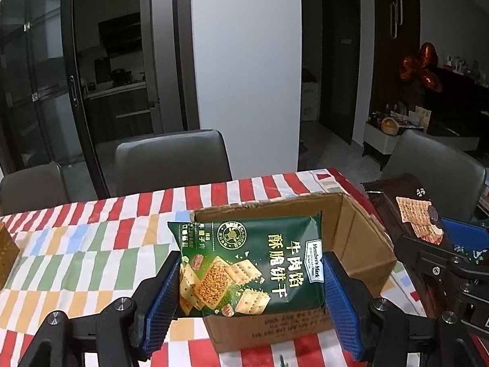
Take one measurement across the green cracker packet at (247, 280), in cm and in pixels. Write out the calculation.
Physical size ≈ 4.5 cm
Edges: (244, 219), (249, 315)
Size in the image = √((249 − 244)² + (315 − 219)²) = 96 px
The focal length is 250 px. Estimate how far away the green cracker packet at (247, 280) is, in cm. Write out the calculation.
Depth = focal length × physical size ÷ size in the image = 250 × 4.5 ÷ 96 = 11.7 cm
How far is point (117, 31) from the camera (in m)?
2.43
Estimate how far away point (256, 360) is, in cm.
28.4
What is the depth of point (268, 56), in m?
1.20
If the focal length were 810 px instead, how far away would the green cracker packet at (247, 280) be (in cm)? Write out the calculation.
Depth = focal length × physical size ÷ size in the image = 810 × 4.5 ÷ 96 = 38.0 cm
